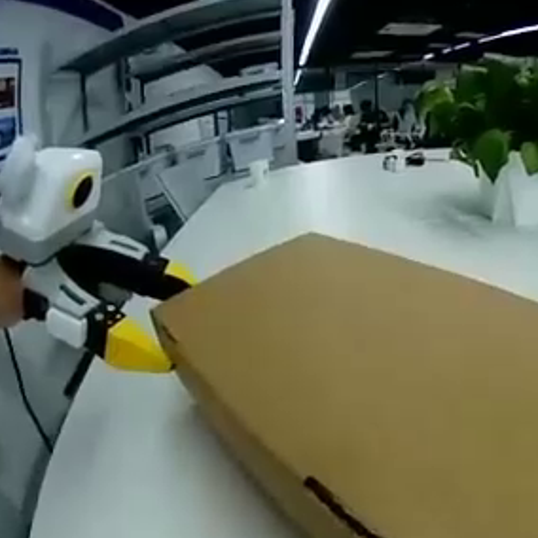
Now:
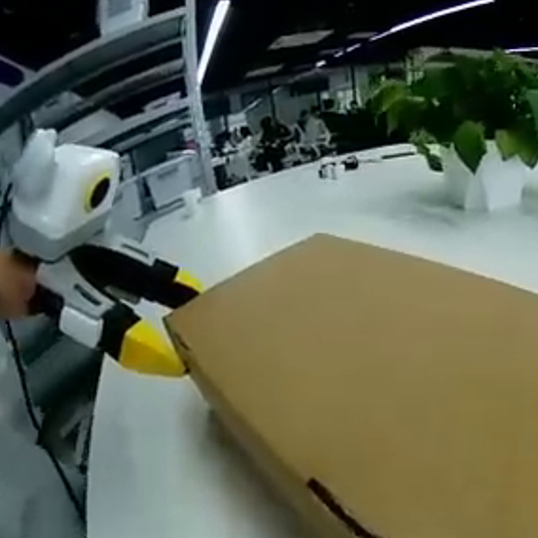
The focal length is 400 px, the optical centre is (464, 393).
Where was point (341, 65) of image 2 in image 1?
[449, 61]
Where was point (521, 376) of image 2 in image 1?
[295, 397]
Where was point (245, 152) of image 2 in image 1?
[341, 130]
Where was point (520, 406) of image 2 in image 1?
[267, 425]
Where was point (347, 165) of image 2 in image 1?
[410, 161]
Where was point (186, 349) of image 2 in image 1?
moved
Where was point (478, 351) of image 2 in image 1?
[285, 365]
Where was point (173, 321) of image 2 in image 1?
moved
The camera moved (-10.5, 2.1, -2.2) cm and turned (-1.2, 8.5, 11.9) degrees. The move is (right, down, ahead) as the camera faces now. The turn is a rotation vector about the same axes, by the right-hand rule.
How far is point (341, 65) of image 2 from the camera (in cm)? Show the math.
Same point in image 1: (449, 61)
Lens distortion: too large to triangulate
Estimated depth ≈ 449.3 cm
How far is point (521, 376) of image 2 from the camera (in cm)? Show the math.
Same point in image 1: (295, 397)
Lens distortion: too large to triangulate
Estimated depth ≈ 15.4 cm
